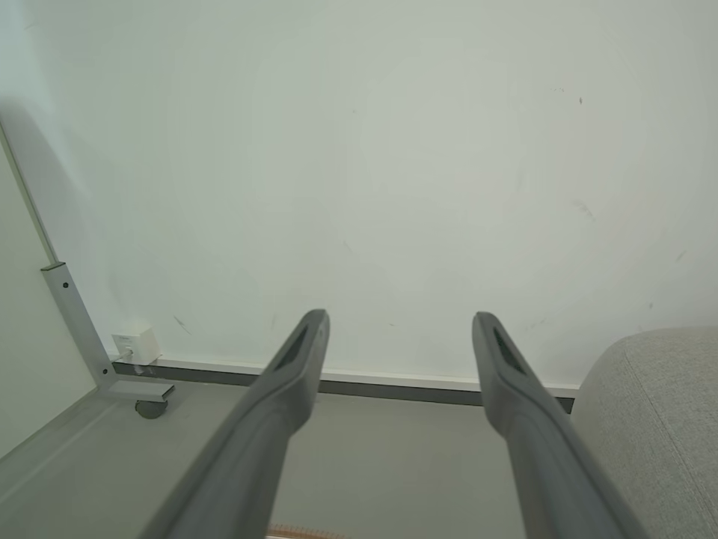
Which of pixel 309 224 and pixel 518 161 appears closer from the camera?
pixel 518 161

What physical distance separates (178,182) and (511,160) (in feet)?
2.133

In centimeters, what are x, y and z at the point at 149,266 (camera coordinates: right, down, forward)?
(-48.8, -0.5, 91.3)

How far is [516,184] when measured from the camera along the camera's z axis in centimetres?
58.7

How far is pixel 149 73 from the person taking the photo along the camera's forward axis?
0.736 m

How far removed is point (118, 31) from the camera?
0.724 m

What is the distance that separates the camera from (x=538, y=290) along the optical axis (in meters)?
0.633

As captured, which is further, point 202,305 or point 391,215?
point 202,305

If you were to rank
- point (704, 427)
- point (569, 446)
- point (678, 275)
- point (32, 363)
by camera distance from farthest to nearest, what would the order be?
point (32, 363)
point (678, 275)
point (704, 427)
point (569, 446)

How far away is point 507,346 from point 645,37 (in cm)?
61.9

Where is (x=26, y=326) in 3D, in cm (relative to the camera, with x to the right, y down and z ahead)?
(-65.6, 11.3, 77.0)

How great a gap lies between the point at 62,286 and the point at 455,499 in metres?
0.891

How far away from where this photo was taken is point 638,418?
0.303 m

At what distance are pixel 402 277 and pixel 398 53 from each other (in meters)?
0.373

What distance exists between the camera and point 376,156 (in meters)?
0.650

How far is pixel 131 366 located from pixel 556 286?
1.050 meters

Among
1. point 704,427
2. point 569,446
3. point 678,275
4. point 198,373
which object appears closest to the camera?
point 569,446

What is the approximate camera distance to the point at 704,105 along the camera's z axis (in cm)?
46.3

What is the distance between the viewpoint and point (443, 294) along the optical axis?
69.7 cm

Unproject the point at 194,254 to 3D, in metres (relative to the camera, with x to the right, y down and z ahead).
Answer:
(-0.360, -0.031, 0.855)

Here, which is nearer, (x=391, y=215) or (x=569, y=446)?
(x=569, y=446)

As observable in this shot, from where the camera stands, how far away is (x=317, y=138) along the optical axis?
67.5cm

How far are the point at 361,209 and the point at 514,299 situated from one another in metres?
0.333
